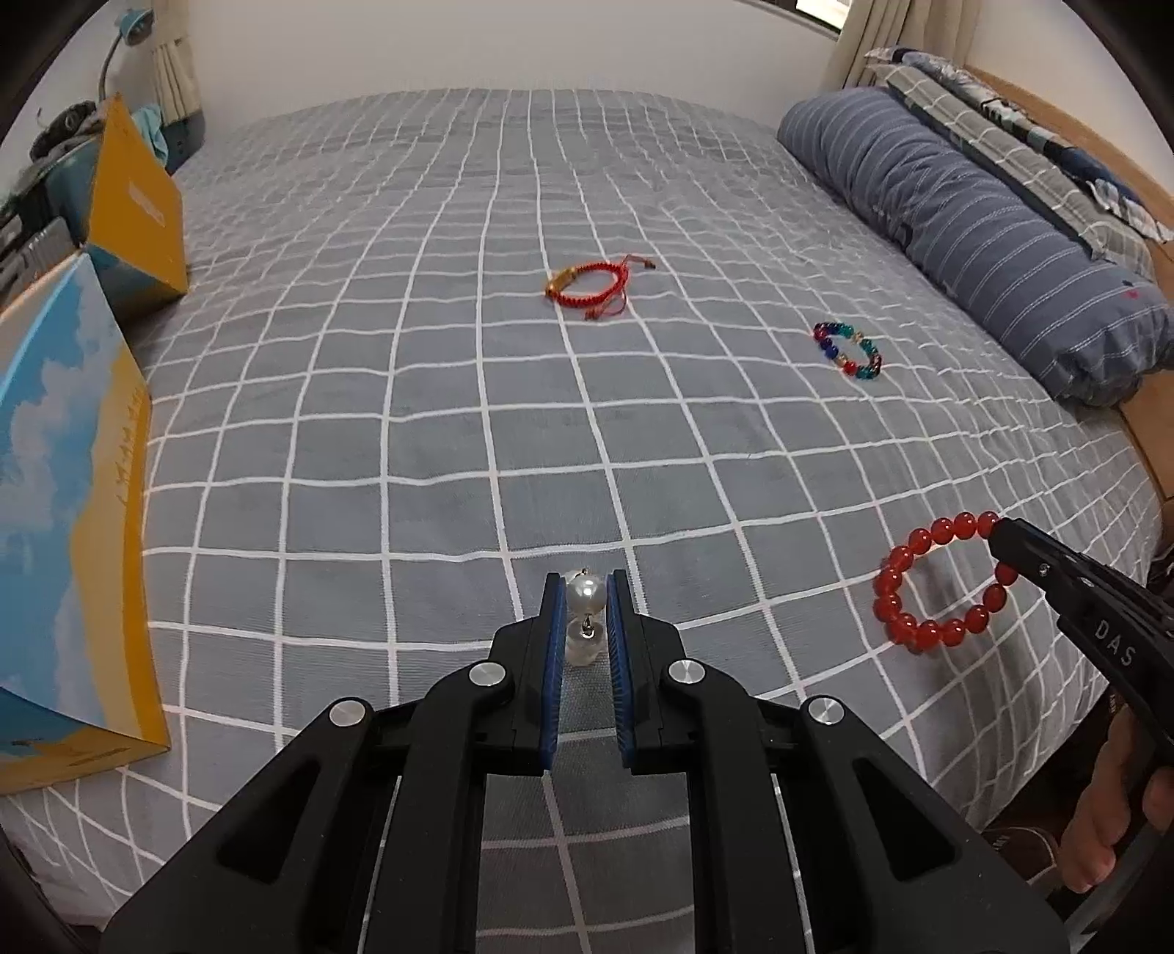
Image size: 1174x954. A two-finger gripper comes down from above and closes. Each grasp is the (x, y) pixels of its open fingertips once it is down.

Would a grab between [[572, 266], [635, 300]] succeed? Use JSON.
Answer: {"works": true}

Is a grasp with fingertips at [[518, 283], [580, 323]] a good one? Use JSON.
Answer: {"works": false, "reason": "slips"}

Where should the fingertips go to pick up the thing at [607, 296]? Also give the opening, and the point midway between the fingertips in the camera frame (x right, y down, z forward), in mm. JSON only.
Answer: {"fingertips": [[554, 272], [630, 303]], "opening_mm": 64, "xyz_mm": [5, -136, 294]}

